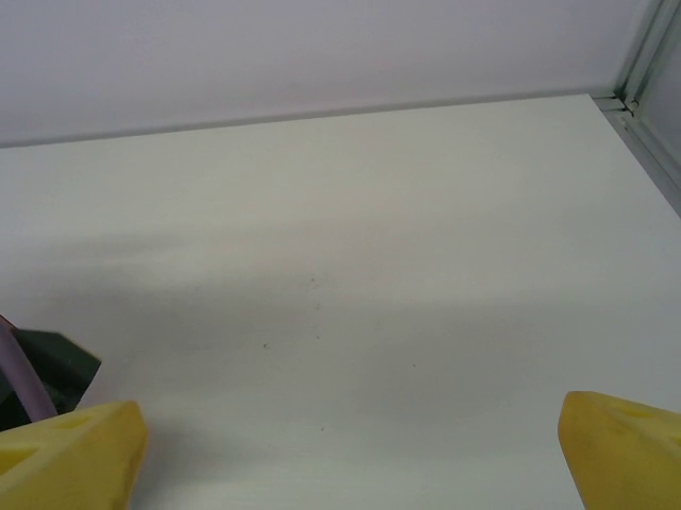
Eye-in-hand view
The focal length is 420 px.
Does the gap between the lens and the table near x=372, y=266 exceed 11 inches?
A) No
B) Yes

B

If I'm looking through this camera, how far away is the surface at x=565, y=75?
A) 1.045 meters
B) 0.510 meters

B

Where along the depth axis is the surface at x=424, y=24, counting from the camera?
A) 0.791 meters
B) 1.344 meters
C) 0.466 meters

C

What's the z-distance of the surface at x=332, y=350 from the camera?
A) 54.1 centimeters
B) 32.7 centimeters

B

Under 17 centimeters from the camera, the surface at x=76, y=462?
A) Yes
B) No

A

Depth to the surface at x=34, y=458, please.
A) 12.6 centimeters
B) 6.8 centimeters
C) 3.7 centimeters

B

